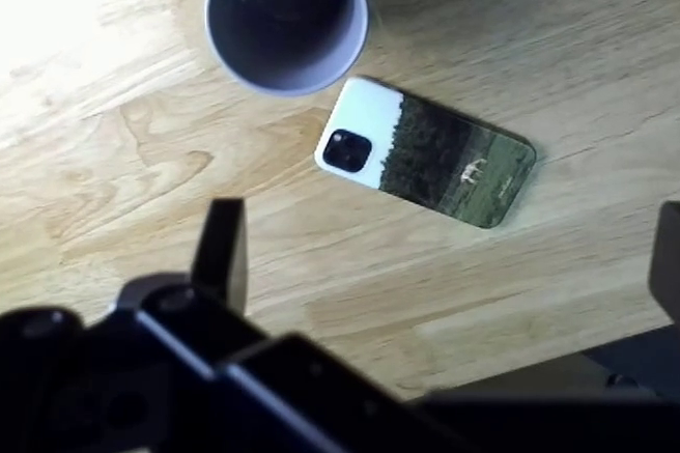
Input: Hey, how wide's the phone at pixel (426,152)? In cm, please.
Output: 7.6 centimeters
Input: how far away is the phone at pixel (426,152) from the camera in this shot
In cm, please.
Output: 54.6 centimeters
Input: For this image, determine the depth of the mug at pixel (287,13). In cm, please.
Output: 51.4 centimeters
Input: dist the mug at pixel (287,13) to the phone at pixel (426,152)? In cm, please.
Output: 14.0 centimeters
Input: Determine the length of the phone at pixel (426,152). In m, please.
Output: 0.151 meters
